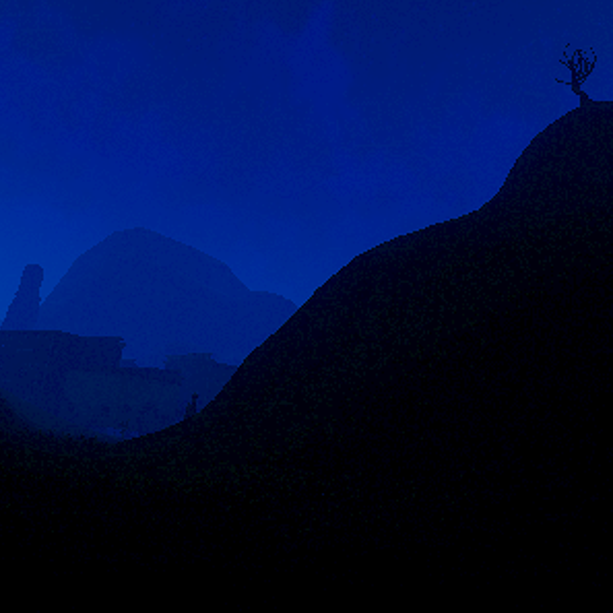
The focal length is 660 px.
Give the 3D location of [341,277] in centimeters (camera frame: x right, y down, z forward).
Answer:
(163, -141, 3199)

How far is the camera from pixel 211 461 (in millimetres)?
19294

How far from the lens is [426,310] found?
22.8m

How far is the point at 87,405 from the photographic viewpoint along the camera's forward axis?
79369 mm

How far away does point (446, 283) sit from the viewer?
936 inches

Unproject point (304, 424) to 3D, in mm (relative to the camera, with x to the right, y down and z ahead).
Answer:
(-116, 3383, 20349)

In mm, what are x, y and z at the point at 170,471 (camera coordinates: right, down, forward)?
(-3731, 4412, 18615)

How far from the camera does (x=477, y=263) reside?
2375cm

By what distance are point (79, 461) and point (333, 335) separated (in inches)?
424

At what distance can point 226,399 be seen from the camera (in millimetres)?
28642

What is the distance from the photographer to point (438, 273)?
2535cm

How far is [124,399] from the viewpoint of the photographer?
77695 millimetres

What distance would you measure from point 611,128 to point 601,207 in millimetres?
11206

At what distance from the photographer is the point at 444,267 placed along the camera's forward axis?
25542mm
